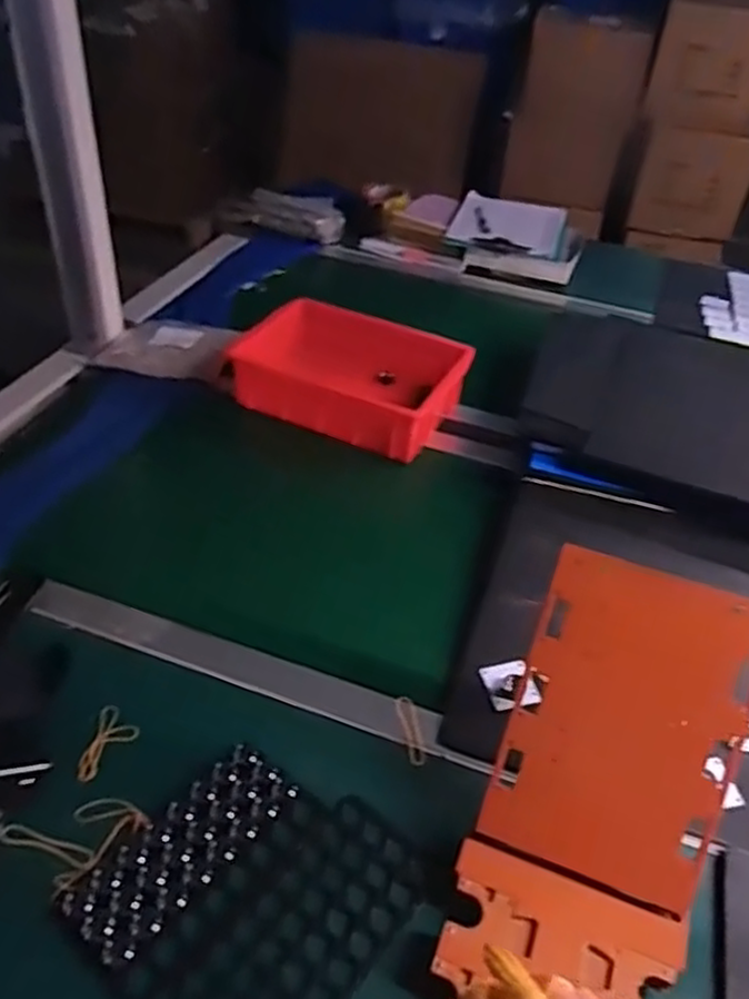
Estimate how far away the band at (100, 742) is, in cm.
69.3
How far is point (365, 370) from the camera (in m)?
1.077
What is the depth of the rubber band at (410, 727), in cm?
73.0
